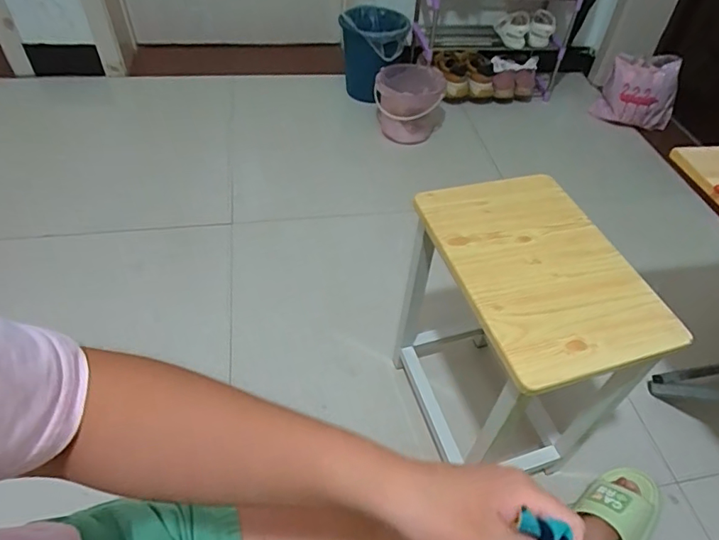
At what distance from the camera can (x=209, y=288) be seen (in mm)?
1311

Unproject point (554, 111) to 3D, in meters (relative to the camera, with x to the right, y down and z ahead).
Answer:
(0.741, -0.601, 1.837)

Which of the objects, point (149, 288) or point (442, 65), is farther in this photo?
point (442, 65)

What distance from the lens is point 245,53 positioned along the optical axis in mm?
2134

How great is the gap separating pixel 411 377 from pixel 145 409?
2.464ft

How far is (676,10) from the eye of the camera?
176.8 centimetres

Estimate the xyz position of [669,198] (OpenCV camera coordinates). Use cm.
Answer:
(106.9, -24.6, 164.5)

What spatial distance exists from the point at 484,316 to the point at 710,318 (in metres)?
1.01

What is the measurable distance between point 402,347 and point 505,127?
3.901 ft

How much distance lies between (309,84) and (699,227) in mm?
1443

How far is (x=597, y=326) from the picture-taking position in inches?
22.61

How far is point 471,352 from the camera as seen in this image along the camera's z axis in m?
1.06

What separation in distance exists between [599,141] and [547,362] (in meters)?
1.54

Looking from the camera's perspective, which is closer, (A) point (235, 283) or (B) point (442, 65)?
(A) point (235, 283)

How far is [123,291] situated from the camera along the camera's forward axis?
4.256ft

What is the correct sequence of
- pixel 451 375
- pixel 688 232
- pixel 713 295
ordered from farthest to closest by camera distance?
pixel 688 232
pixel 713 295
pixel 451 375

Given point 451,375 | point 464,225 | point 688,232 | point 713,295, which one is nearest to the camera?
point 464,225

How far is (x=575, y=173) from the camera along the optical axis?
1815 mm

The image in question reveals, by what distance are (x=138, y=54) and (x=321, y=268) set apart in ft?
5.30

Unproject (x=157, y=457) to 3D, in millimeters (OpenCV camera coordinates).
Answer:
(-123, 114, 311)

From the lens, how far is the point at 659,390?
3.267ft

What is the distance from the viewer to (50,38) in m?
1.97

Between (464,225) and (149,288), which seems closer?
(464,225)
